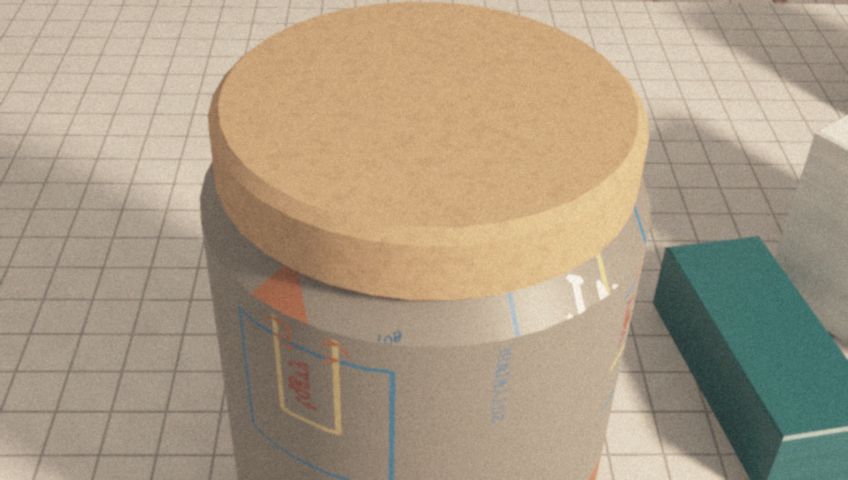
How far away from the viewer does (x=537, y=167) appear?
0.167 metres

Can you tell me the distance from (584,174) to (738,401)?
12.7cm

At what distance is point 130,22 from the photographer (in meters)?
0.448

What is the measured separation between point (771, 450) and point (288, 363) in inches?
5.40

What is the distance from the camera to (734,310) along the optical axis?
281 millimetres

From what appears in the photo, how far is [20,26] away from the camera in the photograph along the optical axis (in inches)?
17.42

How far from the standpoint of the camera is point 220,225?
18.1 centimetres

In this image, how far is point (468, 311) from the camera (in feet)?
0.538

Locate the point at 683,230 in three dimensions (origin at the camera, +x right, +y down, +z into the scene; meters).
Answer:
(0.087, -0.003, 0.346)

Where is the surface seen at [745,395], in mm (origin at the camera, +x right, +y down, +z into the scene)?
(82, 40, 263)

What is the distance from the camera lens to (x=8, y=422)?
10.82 inches

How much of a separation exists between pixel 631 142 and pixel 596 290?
1.01 inches

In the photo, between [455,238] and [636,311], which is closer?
[455,238]

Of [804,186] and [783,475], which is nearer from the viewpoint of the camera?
[783,475]

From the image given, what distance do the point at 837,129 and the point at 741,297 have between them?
0.177 ft

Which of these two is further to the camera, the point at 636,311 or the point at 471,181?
the point at 636,311

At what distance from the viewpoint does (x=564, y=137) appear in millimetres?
174
